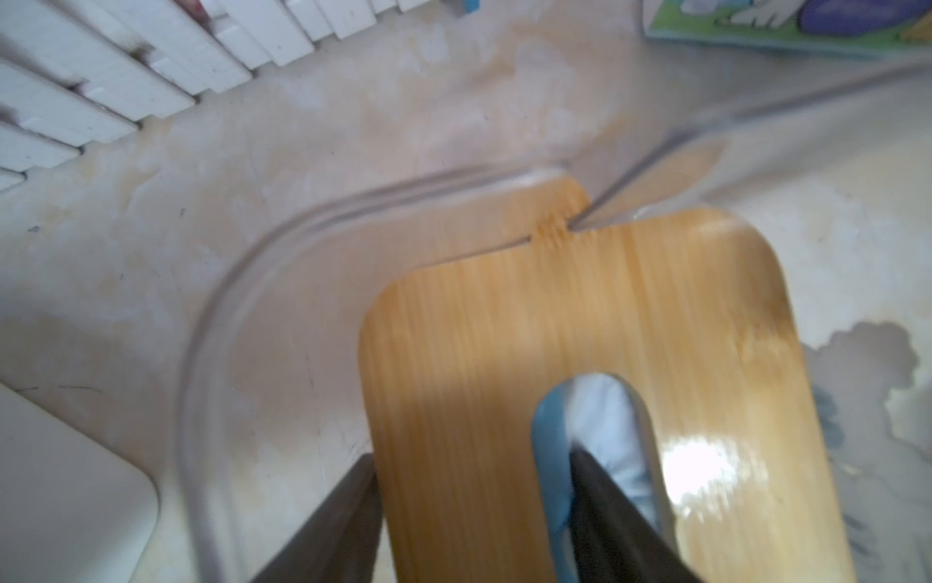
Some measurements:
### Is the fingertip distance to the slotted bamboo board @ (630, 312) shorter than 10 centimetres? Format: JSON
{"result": true}

